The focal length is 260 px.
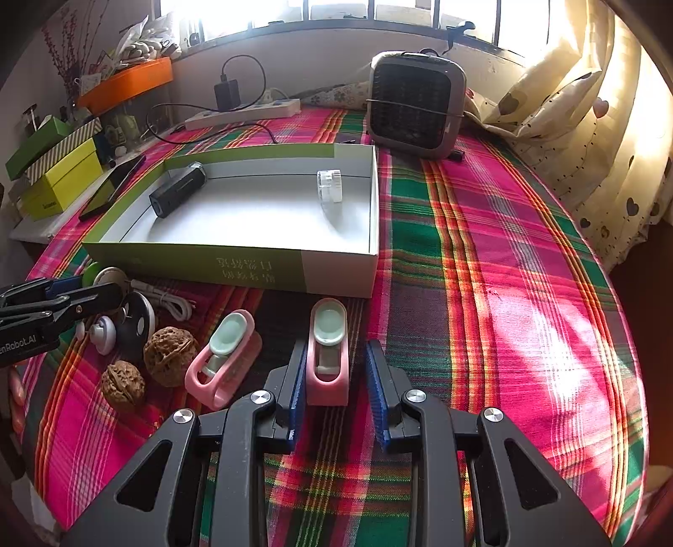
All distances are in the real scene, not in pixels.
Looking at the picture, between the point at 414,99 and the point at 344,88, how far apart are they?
10.90 inches

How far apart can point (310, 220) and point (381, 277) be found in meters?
0.074

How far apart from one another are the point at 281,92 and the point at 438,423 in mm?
628

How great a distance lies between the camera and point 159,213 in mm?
204

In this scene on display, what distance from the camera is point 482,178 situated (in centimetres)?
25.9

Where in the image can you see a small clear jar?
(330, 185)

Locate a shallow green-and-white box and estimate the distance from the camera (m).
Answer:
(261, 264), 0.134 m

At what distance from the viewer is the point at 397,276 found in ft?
0.525

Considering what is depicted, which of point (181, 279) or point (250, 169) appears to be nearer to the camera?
point (181, 279)

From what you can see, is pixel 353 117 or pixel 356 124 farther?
pixel 353 117

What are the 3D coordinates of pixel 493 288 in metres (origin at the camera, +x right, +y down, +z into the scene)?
(0.108, 0.004, 0.153)

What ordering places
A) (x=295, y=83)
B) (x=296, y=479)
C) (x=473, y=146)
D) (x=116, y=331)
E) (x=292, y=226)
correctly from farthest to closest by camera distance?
(x=295, y=83), (x=473, y=146), (x=292, y=226), (x=116, y=331), (x=296, y=479)

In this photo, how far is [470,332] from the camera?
0.437 ft

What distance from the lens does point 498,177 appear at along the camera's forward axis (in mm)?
267

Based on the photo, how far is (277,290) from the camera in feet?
0.504

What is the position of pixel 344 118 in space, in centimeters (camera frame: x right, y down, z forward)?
(1.8, -29.4, 39.8)

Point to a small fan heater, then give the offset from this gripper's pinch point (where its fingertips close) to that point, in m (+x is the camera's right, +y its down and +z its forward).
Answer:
(414, 103), offset (0.090, -0.239, 0.102)

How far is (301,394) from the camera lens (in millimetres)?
86

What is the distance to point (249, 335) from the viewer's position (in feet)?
0.369

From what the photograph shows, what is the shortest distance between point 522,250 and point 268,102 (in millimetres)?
510
